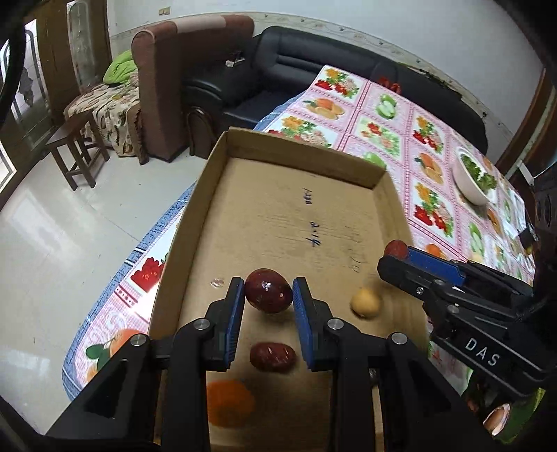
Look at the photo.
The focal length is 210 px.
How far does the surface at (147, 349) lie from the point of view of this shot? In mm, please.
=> 62 mm
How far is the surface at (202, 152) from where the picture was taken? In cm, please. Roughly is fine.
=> 135 cm
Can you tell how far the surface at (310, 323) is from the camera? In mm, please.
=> 81 mm
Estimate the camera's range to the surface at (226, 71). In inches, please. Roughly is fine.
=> 42 in
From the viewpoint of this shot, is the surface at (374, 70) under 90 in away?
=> Yes
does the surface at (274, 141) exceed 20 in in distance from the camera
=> No
